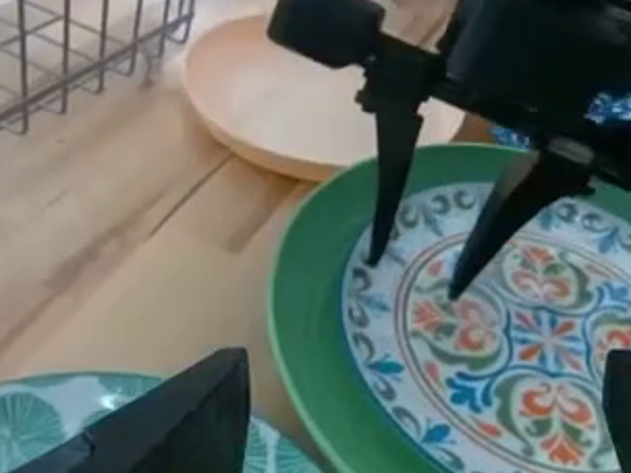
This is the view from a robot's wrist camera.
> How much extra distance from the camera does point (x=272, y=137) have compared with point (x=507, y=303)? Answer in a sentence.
How much farther point (x=272, y=137) is than point (x=507, y=303) from the camera: 9.2 cm.
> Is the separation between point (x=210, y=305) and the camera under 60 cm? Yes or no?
Yes.
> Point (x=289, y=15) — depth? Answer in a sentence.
Measured from the camera, point (x=289, y=15) is 26.2 cm away.
